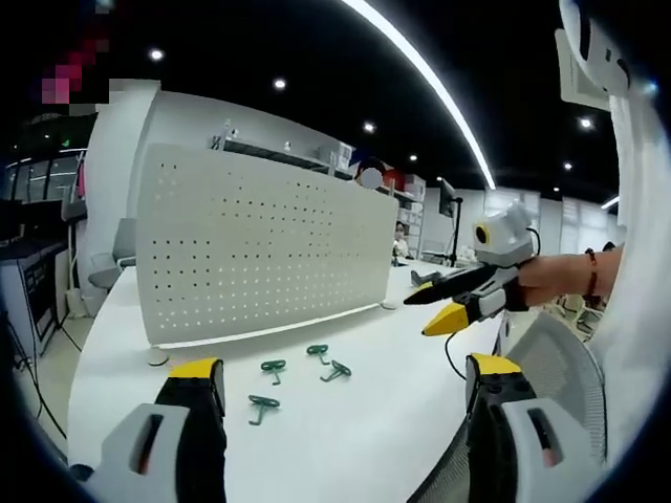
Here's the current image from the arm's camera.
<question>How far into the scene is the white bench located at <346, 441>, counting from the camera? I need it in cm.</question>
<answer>20</answer>
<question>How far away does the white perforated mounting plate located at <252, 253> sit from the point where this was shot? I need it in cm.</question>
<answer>41</answer>
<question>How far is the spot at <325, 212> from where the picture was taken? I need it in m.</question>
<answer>0.52</answer>
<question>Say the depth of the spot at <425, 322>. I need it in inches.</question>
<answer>25</answer>
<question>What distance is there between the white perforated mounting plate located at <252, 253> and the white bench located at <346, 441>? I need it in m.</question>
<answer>0.36</answer>
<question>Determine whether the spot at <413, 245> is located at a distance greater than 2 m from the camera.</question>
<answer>Yep.</answer>
